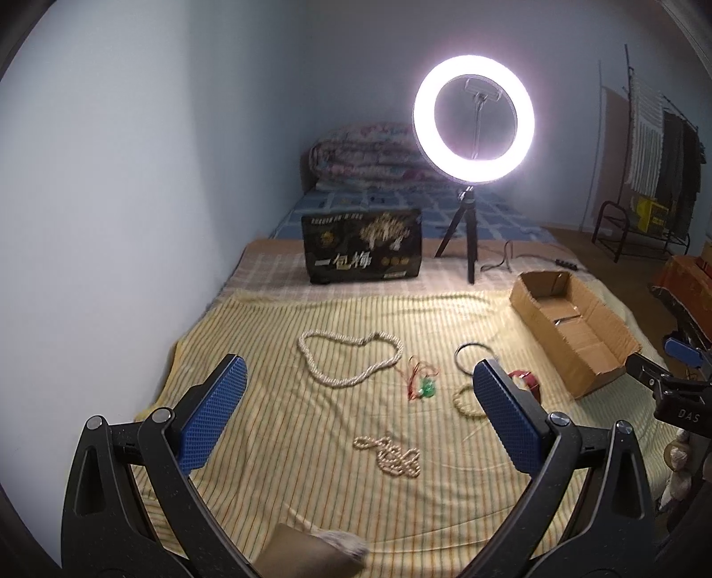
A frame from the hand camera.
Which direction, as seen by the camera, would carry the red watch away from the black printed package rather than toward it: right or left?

right

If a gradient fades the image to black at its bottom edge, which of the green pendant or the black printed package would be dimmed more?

the green pendant

